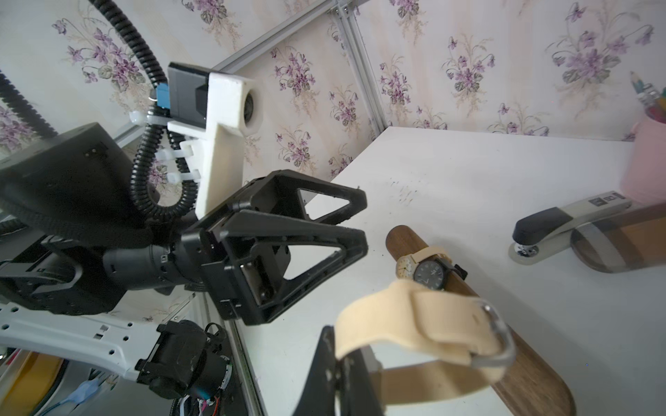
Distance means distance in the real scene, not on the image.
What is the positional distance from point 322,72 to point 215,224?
2.270 ft

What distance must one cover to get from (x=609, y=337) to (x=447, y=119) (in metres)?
0.553

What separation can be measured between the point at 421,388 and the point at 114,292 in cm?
23.5

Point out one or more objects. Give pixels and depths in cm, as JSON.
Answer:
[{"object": "cream watch", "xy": [422, 324], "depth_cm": 6.8}]

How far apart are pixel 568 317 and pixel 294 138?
680mm

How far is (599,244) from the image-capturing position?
28.7 cm

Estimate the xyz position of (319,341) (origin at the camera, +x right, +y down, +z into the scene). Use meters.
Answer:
(-0.006, 0.045, 0.084)

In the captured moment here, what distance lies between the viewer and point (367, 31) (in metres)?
0.686

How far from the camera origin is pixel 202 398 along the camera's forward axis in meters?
0.392

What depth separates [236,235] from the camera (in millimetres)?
131

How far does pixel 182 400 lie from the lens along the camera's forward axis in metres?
0.410

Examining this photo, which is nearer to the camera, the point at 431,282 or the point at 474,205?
the point at 431,282

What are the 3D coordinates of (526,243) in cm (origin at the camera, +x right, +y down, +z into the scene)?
(26.2, 4.8, 31.9)

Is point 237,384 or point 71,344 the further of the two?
point 237,384

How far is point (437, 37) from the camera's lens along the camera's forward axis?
1.834ft

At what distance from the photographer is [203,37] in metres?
0.532

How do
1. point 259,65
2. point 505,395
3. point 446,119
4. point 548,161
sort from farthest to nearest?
point 446,119 > point 259,65 > point 548,161 > point 505,395

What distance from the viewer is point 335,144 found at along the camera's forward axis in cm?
80.7
